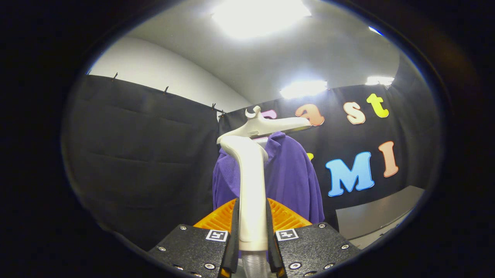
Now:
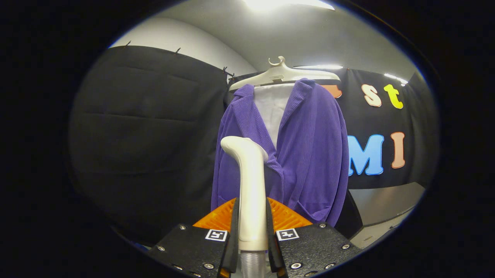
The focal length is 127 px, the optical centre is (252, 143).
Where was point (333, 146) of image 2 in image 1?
[301, 191]
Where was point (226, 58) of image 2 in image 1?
[214, 92]
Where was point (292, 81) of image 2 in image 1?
[267, 134]
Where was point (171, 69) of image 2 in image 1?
[163, 111]
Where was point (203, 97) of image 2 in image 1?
[196, 138]
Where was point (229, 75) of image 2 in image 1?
[218, 112]
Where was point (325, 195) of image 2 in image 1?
hidden
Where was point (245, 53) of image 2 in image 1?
[232, 83]
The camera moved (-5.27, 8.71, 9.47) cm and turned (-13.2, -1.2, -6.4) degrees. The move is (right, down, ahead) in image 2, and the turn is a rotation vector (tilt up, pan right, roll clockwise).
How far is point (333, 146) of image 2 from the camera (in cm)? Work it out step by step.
Same point in image 1: (301, 191)
Lens distortion: too large to triangulate
Depth ≈ 24.8 cm
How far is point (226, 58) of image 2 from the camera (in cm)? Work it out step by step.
Same point in image 1: (214, 92)
Lens distortion: too large to triangulate
Depth ≈ 188.9 cm
